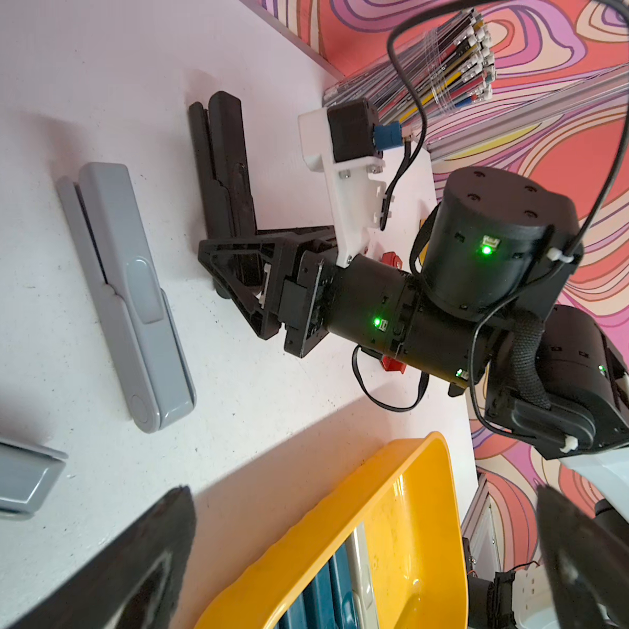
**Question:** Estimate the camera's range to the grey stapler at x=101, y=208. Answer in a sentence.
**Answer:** It's roughly 18.5 centimetres from the lens.

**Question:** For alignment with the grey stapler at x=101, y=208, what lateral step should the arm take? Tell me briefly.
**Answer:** Looks like 13.5 centimetres to the left.

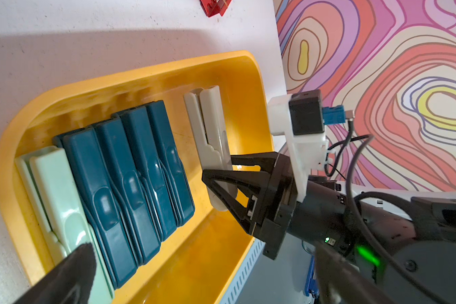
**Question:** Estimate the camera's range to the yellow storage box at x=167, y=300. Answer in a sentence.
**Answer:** It's roughly 24.9 centimetres from the lens.

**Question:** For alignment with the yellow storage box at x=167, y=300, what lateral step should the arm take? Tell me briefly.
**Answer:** Looks like 3.7 centimetres to the left.

